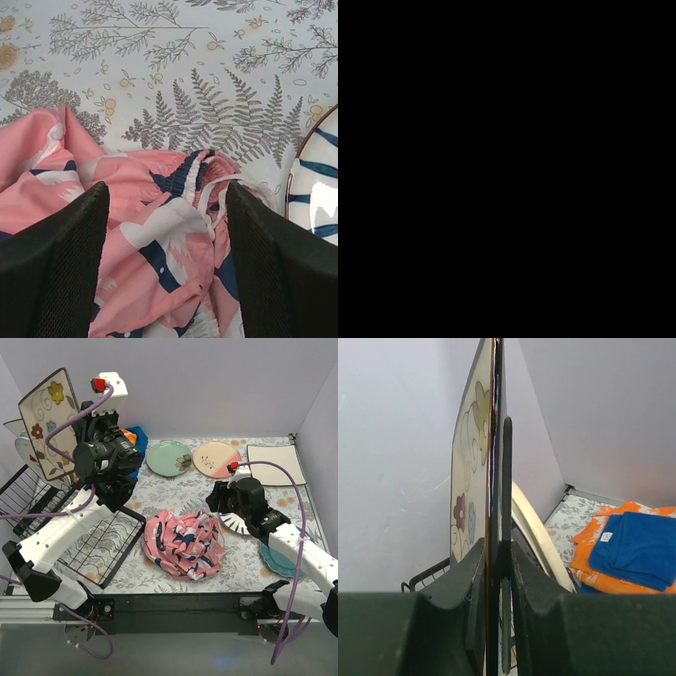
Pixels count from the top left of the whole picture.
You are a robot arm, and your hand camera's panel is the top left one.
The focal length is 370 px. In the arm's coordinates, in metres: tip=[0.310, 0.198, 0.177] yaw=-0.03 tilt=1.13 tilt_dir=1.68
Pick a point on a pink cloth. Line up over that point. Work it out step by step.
Pink cloth: at (150, 271)
Where the gripper would land: (226, 212)
Gap right in the image ≈ -0.043 m
Gap up in the image ≈ -0.041 m
Image right, in the arm's axes = (cos(yaw), sin(yaw)) = (cos(-0.03), sin(-0.03)) = (1.000, -0.030)
Image up, in the arm's axes = (-sin(yaw), cos(yaw)) = (0.030, 1.000)
Move = gap right · image right + gap up · image up = -0.043 · (1.000, -0.030) + (-0.041) · (0.030, 1.000) = (-0.044, -0.040) m
Goal = tip + move = (0.310, 0.198) + (-0.044, -0.040) = (0.266, 0.158) m
Length of the move = √((-0.044)² + (-0.040)²) = 0.059 m
Lined up before the move (within 0.02 m)? 0.059 ≥ 0.02, so no
